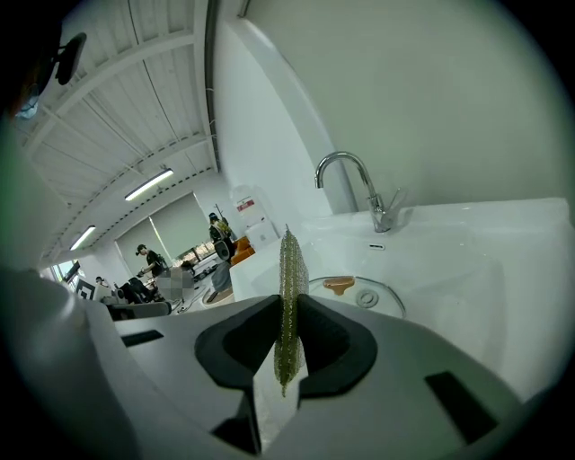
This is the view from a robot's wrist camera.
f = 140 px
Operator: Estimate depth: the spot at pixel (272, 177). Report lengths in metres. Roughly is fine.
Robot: About 0.96 m
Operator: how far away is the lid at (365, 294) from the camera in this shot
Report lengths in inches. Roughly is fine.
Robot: About 14 in
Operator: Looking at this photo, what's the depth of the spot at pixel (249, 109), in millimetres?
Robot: About 741 mm
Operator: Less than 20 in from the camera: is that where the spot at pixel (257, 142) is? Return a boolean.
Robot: False
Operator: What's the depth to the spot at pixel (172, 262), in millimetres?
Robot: About 3440 mm
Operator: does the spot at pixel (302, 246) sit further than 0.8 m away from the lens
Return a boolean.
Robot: False
